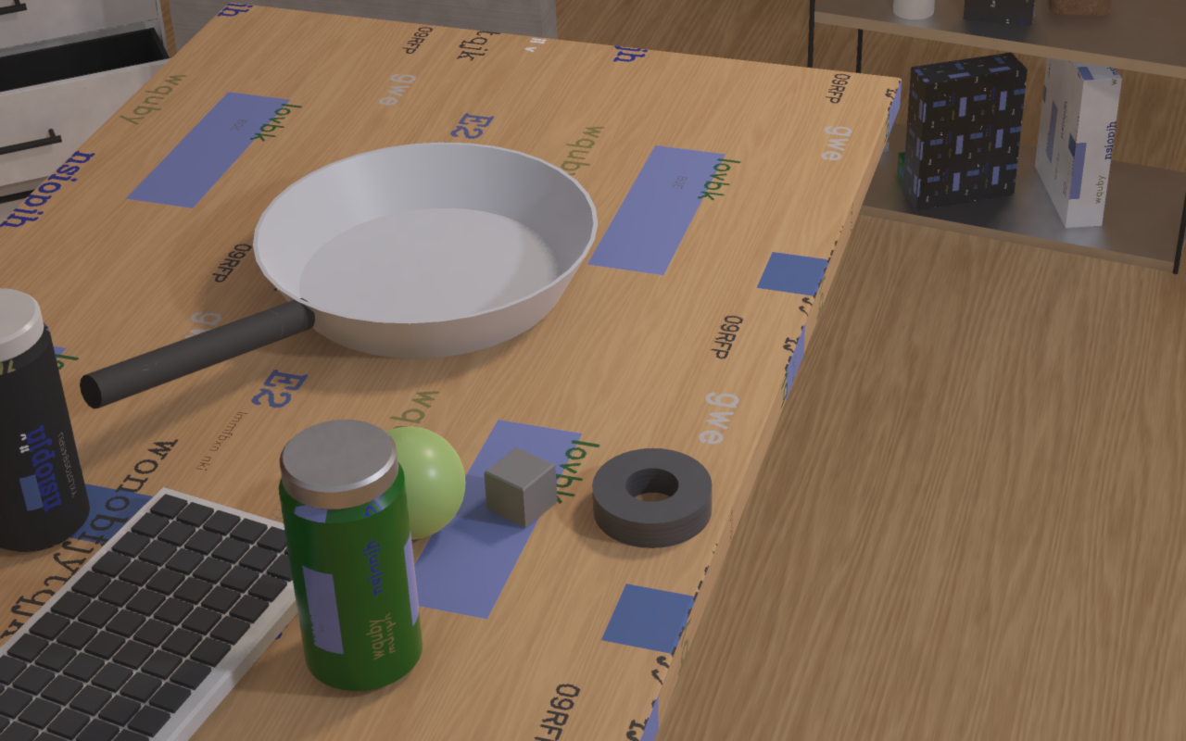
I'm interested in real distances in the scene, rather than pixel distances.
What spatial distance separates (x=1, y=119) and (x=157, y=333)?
1666mm

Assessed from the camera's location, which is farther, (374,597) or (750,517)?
(750,517)

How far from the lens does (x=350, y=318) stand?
51.42 inches

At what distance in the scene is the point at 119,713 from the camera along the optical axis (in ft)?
3.472

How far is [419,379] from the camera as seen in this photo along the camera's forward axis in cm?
132.5

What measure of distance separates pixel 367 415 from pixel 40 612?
258 mm

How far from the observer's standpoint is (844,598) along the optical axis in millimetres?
2413

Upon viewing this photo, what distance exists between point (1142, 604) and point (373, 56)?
1213 millimetres

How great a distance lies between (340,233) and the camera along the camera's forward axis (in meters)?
1.470

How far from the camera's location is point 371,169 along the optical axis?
58.43 inches

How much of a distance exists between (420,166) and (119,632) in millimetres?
503

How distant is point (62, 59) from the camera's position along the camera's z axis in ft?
10.123

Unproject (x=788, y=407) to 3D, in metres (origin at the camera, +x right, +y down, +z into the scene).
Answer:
(0.267, 0.050, 2.729)

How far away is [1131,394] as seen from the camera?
272.9cm

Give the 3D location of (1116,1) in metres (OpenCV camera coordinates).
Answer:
(0.774, -0.547, 2.962)

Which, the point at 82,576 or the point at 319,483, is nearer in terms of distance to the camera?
the point at 319,483

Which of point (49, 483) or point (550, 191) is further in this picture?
point (550, 191)

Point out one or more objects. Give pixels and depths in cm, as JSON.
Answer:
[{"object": "jar", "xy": [350, 554], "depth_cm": 102.6}, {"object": "block", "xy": [521, 487], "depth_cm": 118.1}]
